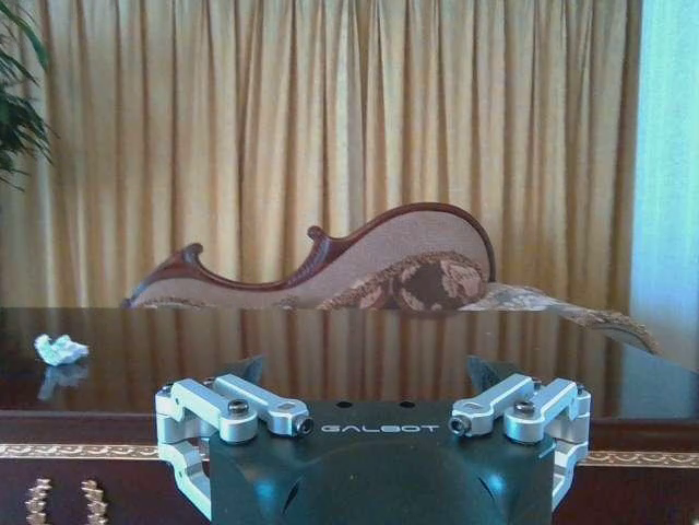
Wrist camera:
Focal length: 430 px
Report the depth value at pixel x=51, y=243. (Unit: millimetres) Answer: That's 2462 millimetres.
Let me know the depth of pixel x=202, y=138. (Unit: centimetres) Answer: Its depth is about 244.7 centimetres.
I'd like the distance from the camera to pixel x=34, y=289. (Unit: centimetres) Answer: Looks like 249.8 centimetres.
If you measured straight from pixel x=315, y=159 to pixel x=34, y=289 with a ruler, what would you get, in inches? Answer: Straight line: 71.8 inches.
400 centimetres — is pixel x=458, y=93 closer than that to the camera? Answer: Yes
